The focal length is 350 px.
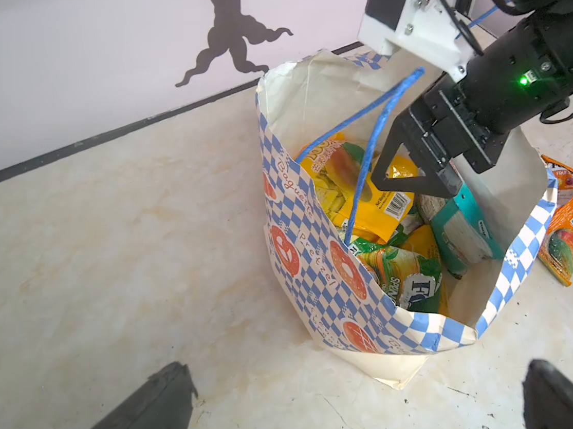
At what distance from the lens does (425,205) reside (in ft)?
1.423

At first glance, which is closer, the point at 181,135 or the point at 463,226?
the point at 463,226

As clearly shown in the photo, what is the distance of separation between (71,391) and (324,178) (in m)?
0.369

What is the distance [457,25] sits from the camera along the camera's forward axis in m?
0.216

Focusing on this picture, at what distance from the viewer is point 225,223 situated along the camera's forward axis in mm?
550

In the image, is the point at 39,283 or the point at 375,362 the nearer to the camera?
the point at 375,362

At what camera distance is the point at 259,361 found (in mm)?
444

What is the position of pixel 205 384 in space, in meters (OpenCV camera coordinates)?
(-0.087, 0.182, 0.442)

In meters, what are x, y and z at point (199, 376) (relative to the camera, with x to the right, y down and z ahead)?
(-0.095, 0.175, 0.447)

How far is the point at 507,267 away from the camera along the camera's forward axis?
218 millimetres

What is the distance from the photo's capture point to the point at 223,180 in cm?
59.6

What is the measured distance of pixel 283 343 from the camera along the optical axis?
448 millimetres

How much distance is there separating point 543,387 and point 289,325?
0.395 metres

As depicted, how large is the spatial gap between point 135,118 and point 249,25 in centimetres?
27.5

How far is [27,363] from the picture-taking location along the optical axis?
0.492 m

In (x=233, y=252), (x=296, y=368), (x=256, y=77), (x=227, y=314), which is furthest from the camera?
(x=256, y=77)

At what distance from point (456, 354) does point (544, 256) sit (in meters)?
0.180
